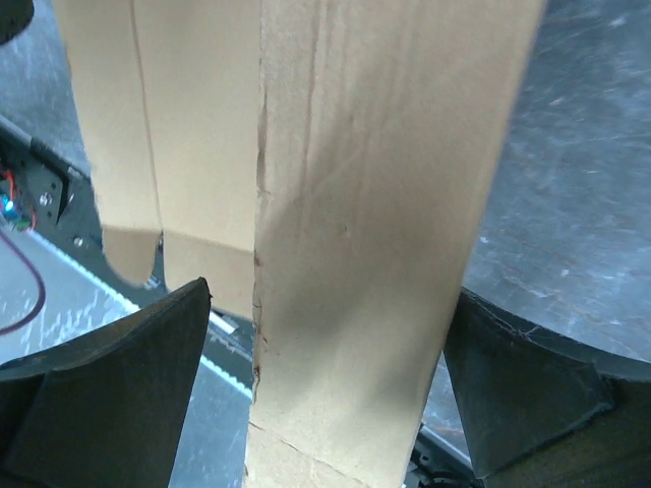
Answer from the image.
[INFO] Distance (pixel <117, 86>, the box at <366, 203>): 30.8 centimeters.
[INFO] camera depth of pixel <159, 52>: 29.6 centimeters.
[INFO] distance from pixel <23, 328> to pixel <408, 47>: 67.7 centimeters.
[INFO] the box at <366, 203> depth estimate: 10.7 centimeters.
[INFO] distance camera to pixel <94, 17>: 30.6 centimeters.
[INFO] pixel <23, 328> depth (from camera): 56.5 centimeters.
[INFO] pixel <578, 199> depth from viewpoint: 25.6 centimeters.
